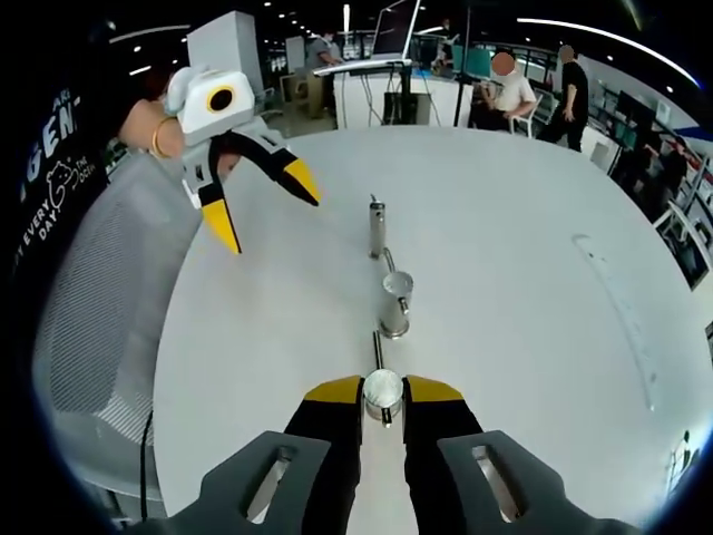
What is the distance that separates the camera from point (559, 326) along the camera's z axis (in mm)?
183

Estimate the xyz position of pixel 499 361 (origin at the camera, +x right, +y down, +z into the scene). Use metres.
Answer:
(0.111, 0.077, 0.170)

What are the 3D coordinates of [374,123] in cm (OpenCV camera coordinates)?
(3.4, -122.5, 166.5)

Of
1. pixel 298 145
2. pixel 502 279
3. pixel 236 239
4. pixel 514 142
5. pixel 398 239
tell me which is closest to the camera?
pixel 236 239

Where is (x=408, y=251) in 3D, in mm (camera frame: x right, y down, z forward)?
(40, -22, 248)

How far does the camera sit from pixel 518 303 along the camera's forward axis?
203mm

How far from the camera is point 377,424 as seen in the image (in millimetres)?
147

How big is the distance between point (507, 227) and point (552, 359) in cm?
17.8

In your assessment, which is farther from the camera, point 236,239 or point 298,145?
point 298,145

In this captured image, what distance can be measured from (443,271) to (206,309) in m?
0.256

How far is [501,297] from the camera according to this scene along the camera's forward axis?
209mm

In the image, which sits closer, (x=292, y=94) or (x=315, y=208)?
(x=315, y=208)

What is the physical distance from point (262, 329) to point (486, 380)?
20.0 cm

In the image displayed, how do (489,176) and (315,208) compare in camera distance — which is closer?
(315,208)

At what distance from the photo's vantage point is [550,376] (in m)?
0.154

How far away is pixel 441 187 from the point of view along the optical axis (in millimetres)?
325

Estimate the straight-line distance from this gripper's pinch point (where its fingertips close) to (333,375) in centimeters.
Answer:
6.0

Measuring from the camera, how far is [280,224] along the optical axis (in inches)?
11.14

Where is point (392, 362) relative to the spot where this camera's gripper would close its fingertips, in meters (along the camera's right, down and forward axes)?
(0.013, 0.010, 0.052)

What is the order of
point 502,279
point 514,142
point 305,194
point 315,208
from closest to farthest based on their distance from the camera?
point 305,194 < point 502,279 < point 315,208 < point 514,142

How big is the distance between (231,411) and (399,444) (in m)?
0.139

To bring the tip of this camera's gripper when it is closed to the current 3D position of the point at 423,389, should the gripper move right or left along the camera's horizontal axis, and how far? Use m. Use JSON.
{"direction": "right", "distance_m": 0.019}

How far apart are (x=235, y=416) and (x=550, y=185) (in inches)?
23.88

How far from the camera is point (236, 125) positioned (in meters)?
0.172

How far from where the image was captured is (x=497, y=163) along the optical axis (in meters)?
0.393

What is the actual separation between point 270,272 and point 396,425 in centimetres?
19.1

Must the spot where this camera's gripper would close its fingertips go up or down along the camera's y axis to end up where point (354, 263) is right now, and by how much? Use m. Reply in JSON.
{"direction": "up", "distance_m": 0.070}
